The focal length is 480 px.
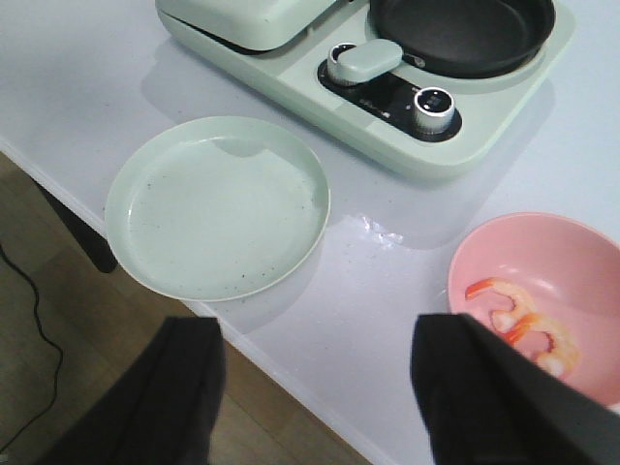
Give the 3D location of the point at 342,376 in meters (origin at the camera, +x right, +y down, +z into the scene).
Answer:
(0.025, 0.111, 0.342)

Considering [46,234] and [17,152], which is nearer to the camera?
[17,152]

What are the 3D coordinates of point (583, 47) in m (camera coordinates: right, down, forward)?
(0.300, -0.188, 0.522)

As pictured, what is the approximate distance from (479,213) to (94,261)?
107.7 cm

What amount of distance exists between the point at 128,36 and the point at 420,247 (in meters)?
0.403

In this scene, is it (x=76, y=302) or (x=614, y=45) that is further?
(x=76, y=302)

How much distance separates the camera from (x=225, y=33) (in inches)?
16.58

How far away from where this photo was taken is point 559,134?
0.458 metres

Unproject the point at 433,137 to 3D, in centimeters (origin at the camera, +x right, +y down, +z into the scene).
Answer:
(9.9, -6.6, 37.6)

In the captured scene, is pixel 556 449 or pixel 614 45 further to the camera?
pixel 614 45

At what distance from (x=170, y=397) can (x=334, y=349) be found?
281mm

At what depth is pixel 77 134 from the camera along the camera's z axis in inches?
18.43

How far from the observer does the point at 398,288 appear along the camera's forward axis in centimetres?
37.7

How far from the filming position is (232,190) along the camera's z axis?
0.422 m

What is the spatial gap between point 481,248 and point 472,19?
0.808 ft

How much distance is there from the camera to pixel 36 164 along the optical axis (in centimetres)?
45.1

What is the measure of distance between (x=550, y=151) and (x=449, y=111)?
144 millimetres

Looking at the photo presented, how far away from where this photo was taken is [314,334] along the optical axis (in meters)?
0.357

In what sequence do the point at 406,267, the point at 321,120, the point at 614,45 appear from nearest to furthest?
the point at 406,267 → the point at 321,120 → the point at 614,45

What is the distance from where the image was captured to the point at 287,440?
1048 mm

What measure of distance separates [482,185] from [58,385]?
111.0 centimetres

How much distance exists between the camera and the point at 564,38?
0.439 metres

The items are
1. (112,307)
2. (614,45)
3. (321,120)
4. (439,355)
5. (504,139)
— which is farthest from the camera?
(112,307)
